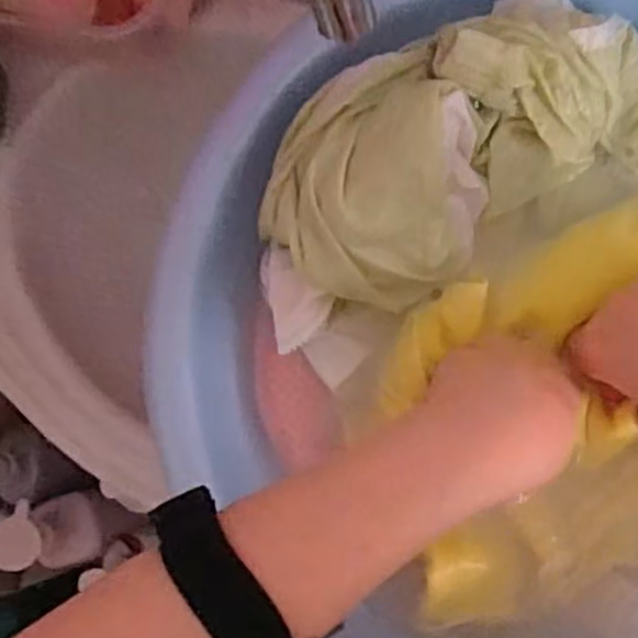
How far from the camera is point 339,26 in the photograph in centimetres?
31.4

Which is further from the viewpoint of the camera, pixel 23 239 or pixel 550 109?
pixel 23 239

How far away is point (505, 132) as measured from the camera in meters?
0.38

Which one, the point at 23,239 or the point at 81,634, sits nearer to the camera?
the point at 81,634

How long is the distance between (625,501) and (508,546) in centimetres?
6.2

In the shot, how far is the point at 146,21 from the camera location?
51.7 cm

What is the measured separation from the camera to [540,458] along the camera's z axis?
11.99 inches

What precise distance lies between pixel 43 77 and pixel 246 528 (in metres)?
0.41

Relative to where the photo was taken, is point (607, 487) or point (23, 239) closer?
point (607, 487)

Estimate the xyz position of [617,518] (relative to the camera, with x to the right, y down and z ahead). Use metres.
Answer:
(0.149, 0.100, 0.379)

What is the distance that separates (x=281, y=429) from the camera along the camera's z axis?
41.3cm

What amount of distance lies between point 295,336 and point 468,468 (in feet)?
0.45

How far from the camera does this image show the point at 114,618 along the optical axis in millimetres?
261

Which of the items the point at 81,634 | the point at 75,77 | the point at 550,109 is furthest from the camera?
the point at 75,77

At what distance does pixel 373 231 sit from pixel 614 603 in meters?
0.21

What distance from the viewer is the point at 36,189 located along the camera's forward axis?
0.59 meters

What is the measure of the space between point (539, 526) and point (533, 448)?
4.05 inches

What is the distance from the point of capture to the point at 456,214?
38.1cm

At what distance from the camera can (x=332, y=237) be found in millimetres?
371

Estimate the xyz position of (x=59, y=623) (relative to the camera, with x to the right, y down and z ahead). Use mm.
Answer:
(-76, 93, 259)

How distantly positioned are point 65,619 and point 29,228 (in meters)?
0.38

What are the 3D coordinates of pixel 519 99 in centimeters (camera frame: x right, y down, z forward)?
(9.2, -9.9, 36.0)

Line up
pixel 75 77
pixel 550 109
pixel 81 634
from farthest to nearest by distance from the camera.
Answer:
pixel 75 77 > pixel 550 109 > pixel 81 634
